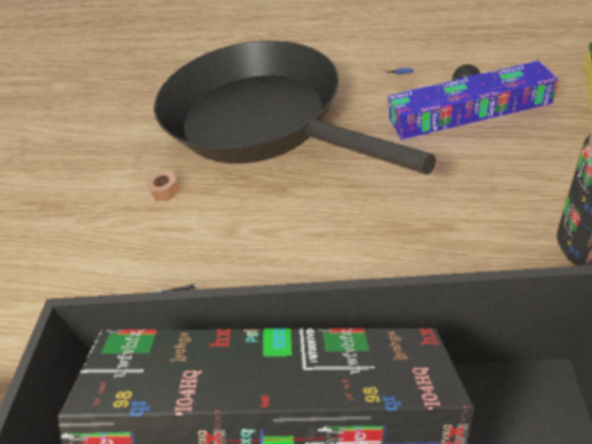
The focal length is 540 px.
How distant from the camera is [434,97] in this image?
0.641 m

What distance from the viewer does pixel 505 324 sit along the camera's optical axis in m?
0.399

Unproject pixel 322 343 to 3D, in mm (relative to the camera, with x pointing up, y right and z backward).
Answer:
(-73, 16, -325)

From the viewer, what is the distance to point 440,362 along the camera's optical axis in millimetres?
311

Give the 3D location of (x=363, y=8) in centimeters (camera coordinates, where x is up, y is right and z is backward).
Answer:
(36.0, 11.4, -89.6)

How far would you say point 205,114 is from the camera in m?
0.741

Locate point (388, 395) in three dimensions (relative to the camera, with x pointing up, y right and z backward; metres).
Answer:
(-0.091, 0.049, -0.285)

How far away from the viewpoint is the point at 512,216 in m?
0.546

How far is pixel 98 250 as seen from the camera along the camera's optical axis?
1.974 feet

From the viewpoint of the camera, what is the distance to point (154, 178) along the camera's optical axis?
2.111ft

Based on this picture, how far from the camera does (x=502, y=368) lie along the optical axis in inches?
17.19

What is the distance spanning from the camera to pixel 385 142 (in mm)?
554
